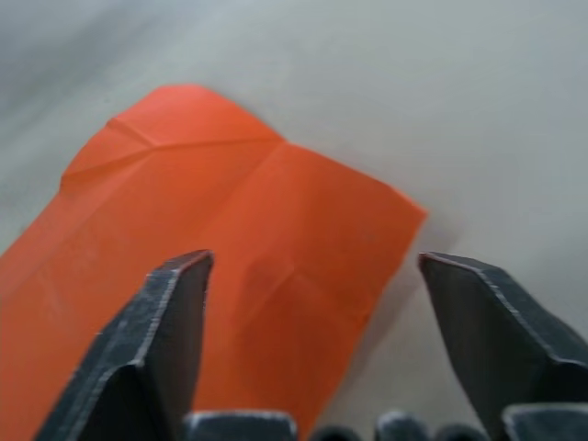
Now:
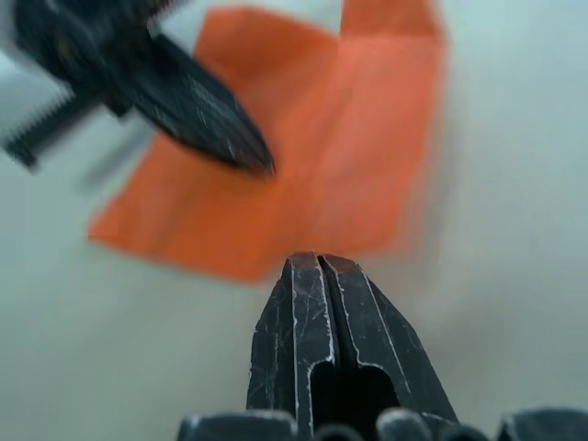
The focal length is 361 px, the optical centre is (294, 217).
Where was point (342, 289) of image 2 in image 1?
on the gripper
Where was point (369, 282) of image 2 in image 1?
on the gripper
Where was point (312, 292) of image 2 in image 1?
on the gripper
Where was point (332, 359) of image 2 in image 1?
on the gripper
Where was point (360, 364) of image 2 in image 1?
on the gripper
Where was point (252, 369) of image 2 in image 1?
on the gripper
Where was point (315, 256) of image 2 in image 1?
on the gripper
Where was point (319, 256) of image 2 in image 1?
on the gripper
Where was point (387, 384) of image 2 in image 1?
on the gripper
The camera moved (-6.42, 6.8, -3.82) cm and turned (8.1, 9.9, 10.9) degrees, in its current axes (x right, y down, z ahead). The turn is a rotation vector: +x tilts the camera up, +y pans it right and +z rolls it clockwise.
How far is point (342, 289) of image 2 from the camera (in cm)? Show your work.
In image 1: it moves with the camera, so can't triangulate
Estimated depth: about 7.1 cm
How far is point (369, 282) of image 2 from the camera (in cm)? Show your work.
In image 1: it moves with the camera, so can't triangulate
Estimated depth: about 7.4 cm
